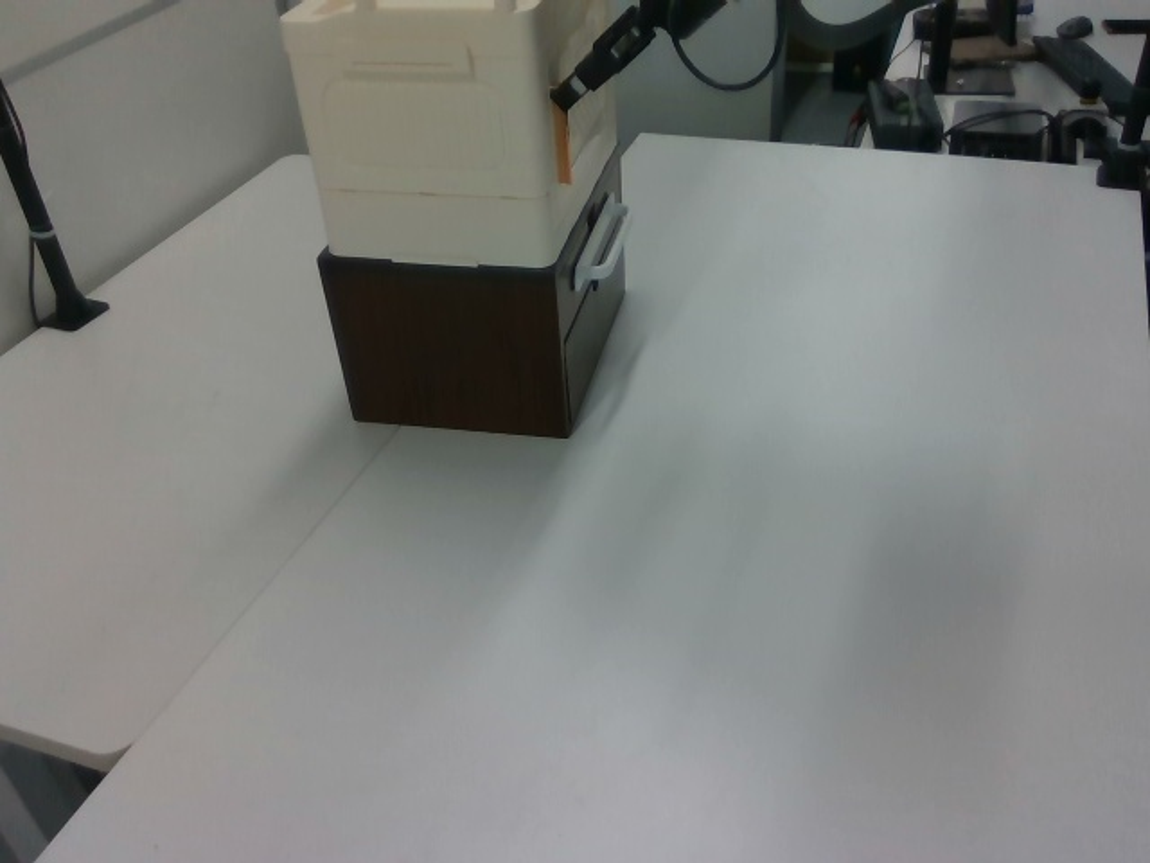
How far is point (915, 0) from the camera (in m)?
0.797
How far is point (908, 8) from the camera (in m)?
0.802
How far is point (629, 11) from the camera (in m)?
0.993
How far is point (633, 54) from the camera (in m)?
0.986
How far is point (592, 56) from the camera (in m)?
0.962
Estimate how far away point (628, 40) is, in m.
0.956
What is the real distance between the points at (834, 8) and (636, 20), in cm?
20.6
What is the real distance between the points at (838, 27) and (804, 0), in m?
0.032
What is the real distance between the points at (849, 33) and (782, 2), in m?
0.057
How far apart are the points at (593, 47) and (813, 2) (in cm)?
24.5
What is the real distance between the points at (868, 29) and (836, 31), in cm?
2.4
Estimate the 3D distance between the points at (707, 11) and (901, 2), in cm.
19.8
